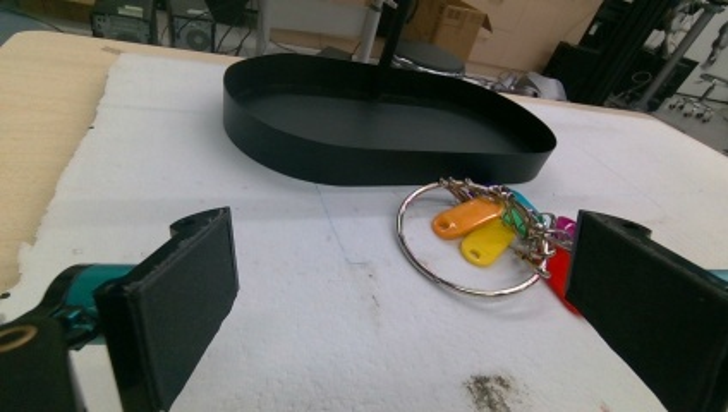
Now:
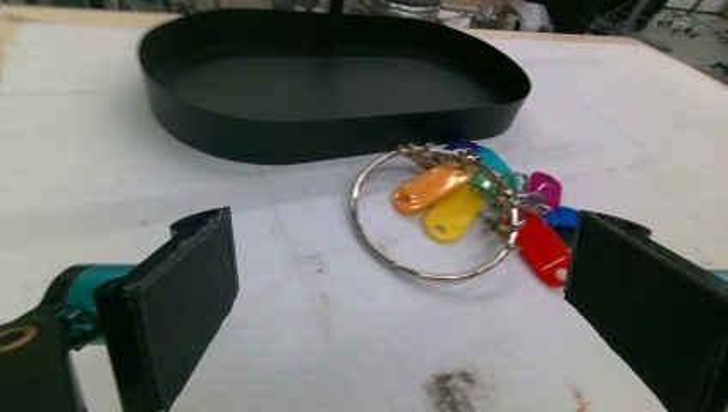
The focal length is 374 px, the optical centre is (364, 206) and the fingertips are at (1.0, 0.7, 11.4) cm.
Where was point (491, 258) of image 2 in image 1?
[522, 281]
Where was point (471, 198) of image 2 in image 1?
[503, 231]
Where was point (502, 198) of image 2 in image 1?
[533, 231]
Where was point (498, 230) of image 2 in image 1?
[529, 259]
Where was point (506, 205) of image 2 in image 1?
[537, 237]
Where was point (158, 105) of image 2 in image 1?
[232, 123]
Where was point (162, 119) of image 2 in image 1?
[233, 137]
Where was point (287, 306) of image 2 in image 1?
[342, 301]
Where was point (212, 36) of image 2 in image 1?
[278, 74]
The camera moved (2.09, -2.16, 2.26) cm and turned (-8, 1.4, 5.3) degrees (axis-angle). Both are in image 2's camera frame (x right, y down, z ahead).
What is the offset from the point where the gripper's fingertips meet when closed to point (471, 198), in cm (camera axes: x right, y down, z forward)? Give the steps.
Match in image 1: (503, 231)
Lens distortion: small
With the camera's turn undone = (503, 231) rotated by (8, -1.4, -5.3) degrees = (492, 166)
Shift in y = 166 − 198 = -32 px
Pixels from centre = 166 − 206 = -40 px
Depth = (focal length × move down − pixels from centre × move ahead) / shift = (374 × (-2.16) − (-40) × 2.26) / (-32) = (-807.84 − (-90.4)) / (-32) = -717.44 / (-32) = 22.4 cm
Right of the camera = (x − centre x) × depth / focal length = (471 − 364) × 22.4 / 374 = 6.4 cm
Down from the camera = (y − centre y) × depth / focal length = (198 − 206) × 22.4 / 374 = -0.5 cm
From the fingertips = (right, down, depth) − fingertips = (6.4, -0.5, 22.4) − (1.0, 0.7, 11.4) = (5.4, -1.2, 11.0) cm
Would the fingertips close on that exact spot? no
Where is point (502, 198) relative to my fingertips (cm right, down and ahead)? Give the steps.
Match in image 1: (533, 231)
Lens distortion: small
With the camera's turn undone = (533, 231) rotated by (8, -1.4, -5.3) degrees = (522, 164)
Shift in y = 164 − 198 = -34 px
Pixels from centre = 164 − 206 = -42 px
Depth = (focal length × move down − pixels from centre × move ahead) / shift = (374 × (-2.16) − (-42) × 2.26) / (-34) = (-807.84 − (-94.92)) / (-34) = -712.92 / (-34) = 21.0 cm
Right of the camera = (x − centre x) × depth / focal length = (502 − 364) × 21.0 / 374 = 7.7 cm
Down from the camera = (y − centre y) × depth / focal length = (198 − 206) × 21.0 / 374 = -0.4 cm
From the fingertips = (right, down, depth) − fingertips = (7.7, -0.4, 21.0) − (1.0, 0.7, 11.4) = (6.7, -1.1, 9.6) cm
Would the fingertips close on that exact spot? no
